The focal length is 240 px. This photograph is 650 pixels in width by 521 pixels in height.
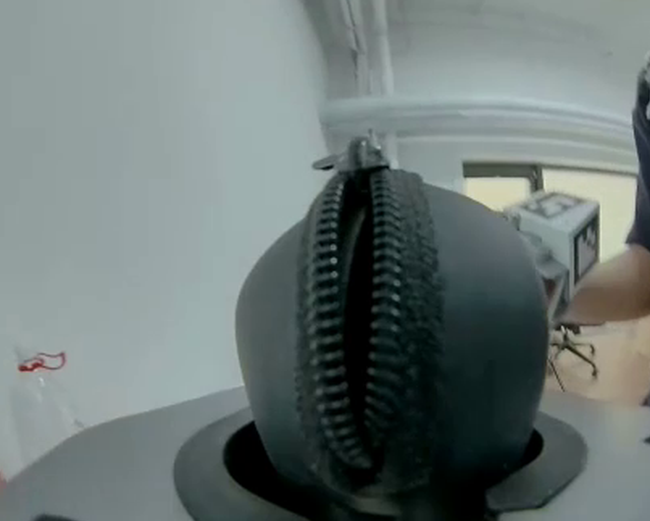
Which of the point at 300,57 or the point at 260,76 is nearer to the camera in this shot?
the point at 260,76

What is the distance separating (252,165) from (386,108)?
1.210 metres

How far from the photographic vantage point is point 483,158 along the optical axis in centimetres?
186.4

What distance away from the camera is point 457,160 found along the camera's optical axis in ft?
6.238

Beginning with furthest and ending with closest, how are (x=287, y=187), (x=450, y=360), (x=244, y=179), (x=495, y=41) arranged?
(x=495, y=41)
(x=287, y=187)
(x=244, y=179)
(x=450, y=360)

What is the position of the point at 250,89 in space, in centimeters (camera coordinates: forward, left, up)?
(82.8, 31.0, 64.2)

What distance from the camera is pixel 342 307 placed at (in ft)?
0.187

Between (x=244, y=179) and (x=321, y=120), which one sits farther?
(x=321, y=120)

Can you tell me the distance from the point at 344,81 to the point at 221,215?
72.61 inches

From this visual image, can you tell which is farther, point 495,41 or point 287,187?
point 495,41

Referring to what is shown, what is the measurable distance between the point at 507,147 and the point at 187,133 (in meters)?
2.539

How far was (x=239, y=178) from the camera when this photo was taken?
0.802 metres

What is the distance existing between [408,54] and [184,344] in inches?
99.72

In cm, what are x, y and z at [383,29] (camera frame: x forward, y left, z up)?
(143.9, -35.3, 182.2)

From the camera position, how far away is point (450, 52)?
1586mm

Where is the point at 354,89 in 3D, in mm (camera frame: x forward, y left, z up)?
(1825, -189, 1467)

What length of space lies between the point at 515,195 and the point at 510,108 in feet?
3.236

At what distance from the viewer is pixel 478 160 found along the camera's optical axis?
1.887 metres

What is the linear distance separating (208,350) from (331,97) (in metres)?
2.084

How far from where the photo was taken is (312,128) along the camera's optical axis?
1.514m

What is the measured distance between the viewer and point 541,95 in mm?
1427

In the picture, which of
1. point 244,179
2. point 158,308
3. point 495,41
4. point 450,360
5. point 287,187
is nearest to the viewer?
point 450,360

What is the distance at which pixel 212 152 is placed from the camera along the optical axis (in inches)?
26.14
